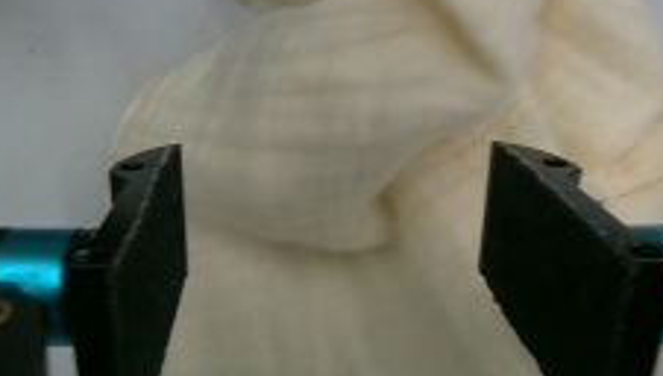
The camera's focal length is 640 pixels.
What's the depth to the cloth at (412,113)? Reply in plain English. The camera sees the cloth at (412,113) at a depth of 0.142 metres.
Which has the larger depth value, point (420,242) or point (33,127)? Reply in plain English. Looking at point (420,242) and point (33,127), the one further back is point (33,127).
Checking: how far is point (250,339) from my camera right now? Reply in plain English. The estimated depth of point (250,339) from the camera is 0.155 metres.
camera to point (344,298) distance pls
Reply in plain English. Along the camera's viewing axis, point (344,298) is 0.160 metres out.
